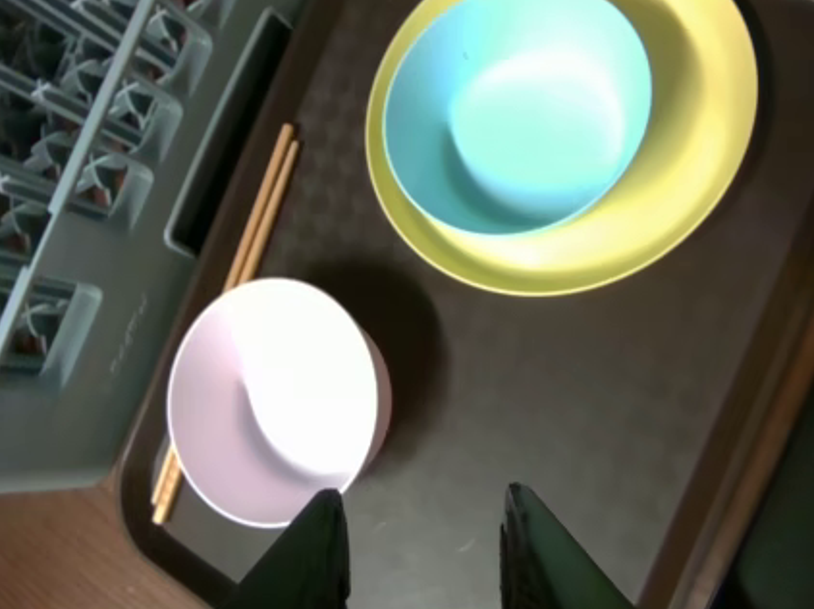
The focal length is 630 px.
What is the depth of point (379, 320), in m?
0.336
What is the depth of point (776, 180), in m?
0.275
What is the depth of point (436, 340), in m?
0.323
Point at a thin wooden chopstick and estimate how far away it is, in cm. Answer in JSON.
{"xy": [251, 247], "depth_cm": 36.7}
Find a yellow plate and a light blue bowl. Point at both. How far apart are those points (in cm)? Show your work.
Yellow plate: at (564, 259), depth ~ 29.7 cm
Light blue bowl: at (521, 89), depth ~ 31.9 cm
Difference across the image ~ 9.0 cm
Depth difference = 31.9 - 29.7 = 2.2 cm
Straight-line distance = sqrt(difference across the image**2 + depth difference**2) = sqrt(9.0**2 + 2.2**2) = 9.3 cm
